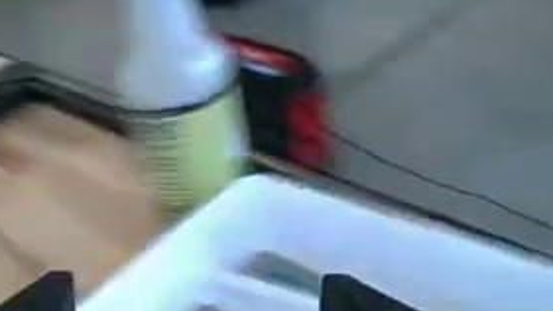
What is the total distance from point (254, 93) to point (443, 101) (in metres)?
0.75

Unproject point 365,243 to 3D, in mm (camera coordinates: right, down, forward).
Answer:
(48, 50, 376)

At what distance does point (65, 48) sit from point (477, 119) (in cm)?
217.2

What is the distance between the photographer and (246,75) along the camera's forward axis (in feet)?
6.78

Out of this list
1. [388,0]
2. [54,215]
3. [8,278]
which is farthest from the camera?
[388,0]

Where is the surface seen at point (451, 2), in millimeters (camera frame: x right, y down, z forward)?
(768, -688, 3176)

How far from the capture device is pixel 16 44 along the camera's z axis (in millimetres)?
3575

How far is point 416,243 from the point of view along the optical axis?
1.169ft

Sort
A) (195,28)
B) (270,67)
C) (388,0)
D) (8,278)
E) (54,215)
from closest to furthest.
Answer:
(195,28)
(8,278)
(54,215)
(270,67)
(388,0)

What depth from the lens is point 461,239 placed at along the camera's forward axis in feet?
1.13

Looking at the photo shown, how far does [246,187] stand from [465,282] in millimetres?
133

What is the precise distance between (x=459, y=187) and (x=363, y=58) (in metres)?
0.95

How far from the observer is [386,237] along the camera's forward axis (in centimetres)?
36.7

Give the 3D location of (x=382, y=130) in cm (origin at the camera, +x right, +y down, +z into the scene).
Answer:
(35.0, -8.2, 234.1)

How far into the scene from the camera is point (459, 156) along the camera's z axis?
2175 mm

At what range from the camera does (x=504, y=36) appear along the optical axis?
2826 mm

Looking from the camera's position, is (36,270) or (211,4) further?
(211,4)

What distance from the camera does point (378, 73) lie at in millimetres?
2688

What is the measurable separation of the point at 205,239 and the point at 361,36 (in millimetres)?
2709

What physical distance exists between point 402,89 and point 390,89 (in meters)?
0.04

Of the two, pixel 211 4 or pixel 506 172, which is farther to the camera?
pixel 211 4

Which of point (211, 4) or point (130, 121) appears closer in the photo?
point (130, 121)

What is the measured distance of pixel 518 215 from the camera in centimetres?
191.6
